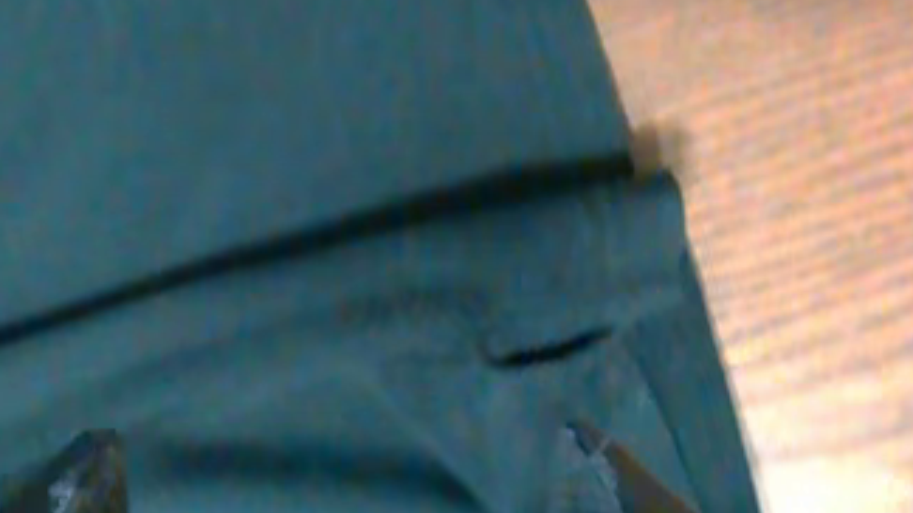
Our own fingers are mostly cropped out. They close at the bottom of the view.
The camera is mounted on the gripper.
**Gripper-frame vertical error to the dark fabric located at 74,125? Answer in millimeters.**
down 30 millimeters

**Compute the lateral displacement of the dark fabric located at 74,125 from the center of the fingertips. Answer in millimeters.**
left 77 millimeters

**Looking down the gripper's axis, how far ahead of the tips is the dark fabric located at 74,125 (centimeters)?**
17.7 centimeters

